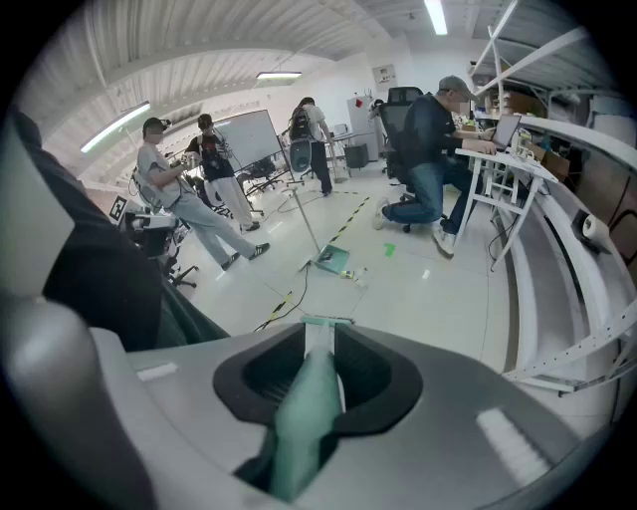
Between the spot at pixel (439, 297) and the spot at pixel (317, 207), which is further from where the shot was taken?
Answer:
spot at pixel (317, 207)
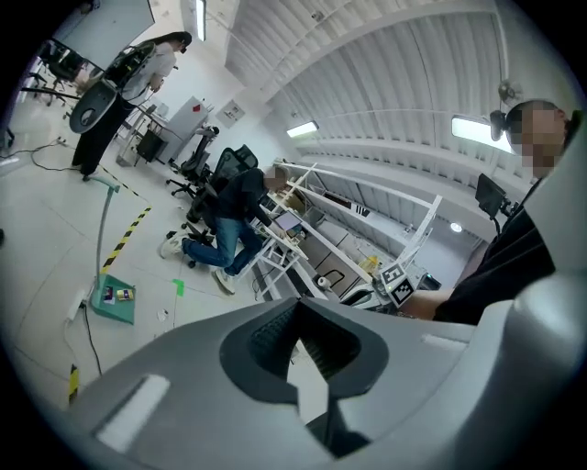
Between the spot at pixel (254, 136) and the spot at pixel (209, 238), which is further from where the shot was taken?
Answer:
spot at pixel (254, 136)
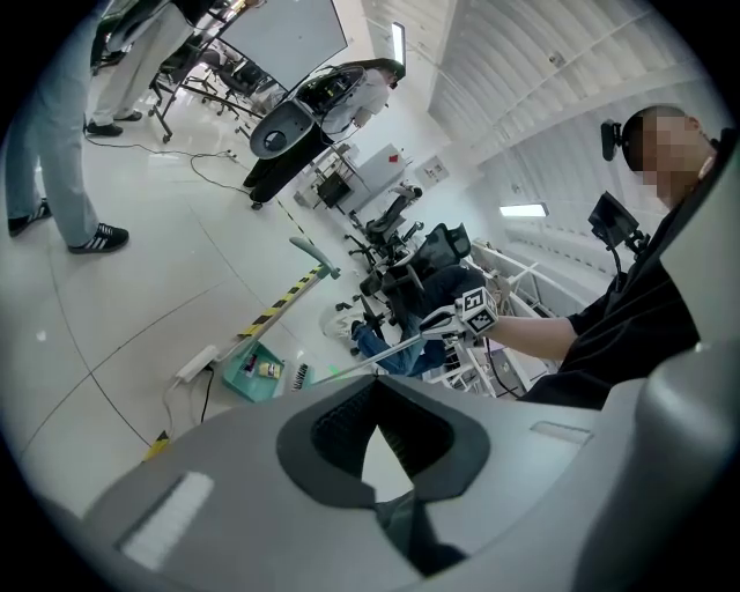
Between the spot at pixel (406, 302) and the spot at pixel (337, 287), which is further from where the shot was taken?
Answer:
spot at pixel (337, 287)
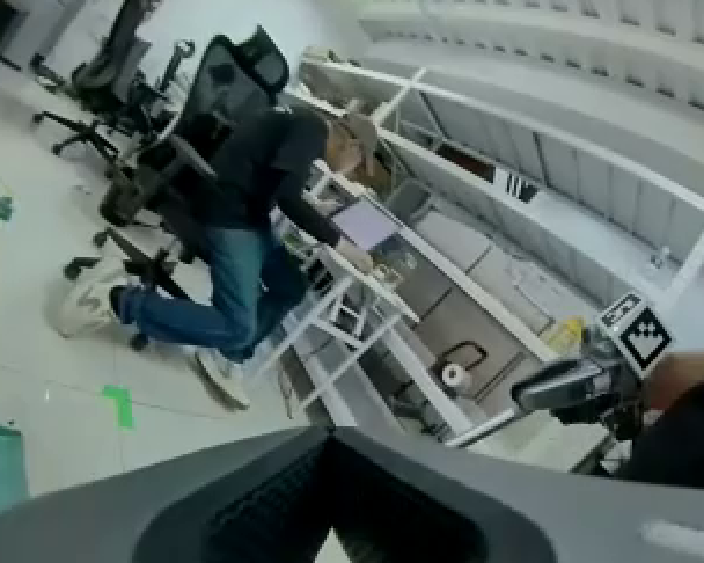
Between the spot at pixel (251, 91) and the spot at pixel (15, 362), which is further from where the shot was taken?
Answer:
spot at pixel (251, 91)
